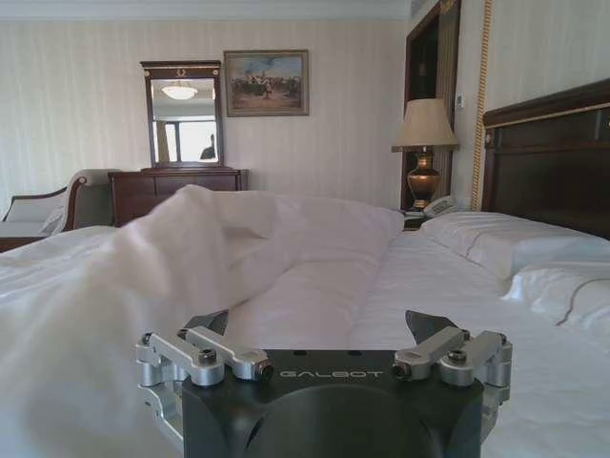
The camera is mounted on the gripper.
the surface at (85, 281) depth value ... 29.7 cm
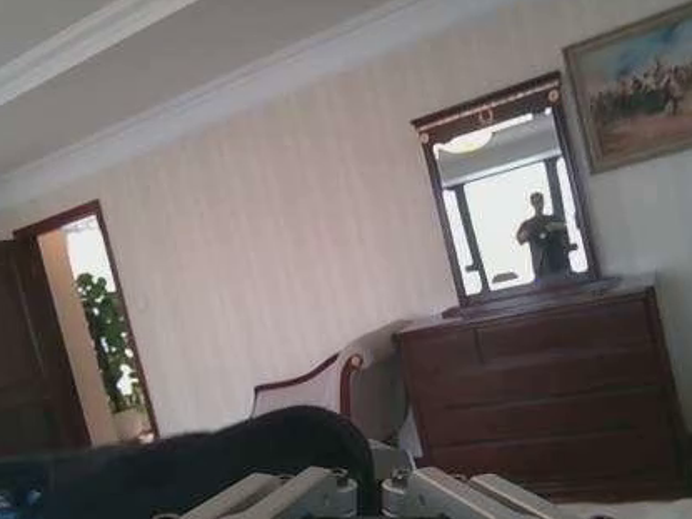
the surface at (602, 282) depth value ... 295.0 cm
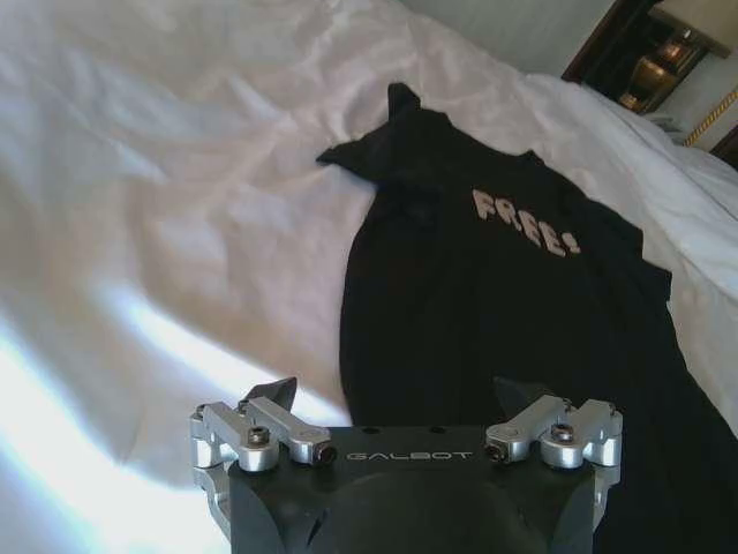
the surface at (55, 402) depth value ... 20.4 cm
